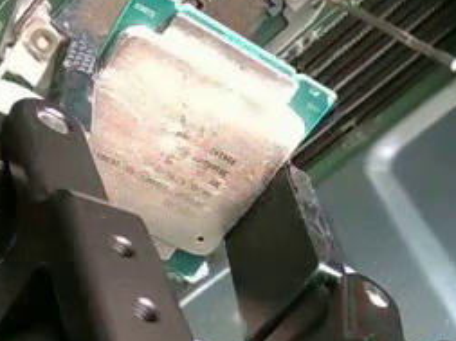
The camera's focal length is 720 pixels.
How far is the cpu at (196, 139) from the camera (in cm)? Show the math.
Real size ≈ 4.5 cm
Edges: (94, 72), (266, 185)
Size in the image = sqrt((266 - 94)^2 + (185 - 72)^2) = 206 px
Distance from the camera = focal length * real size / size in the image = 720 * 4.5 / 206 = 15.7 cm
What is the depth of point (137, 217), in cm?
10.0
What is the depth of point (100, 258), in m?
0.085
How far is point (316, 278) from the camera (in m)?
0.130
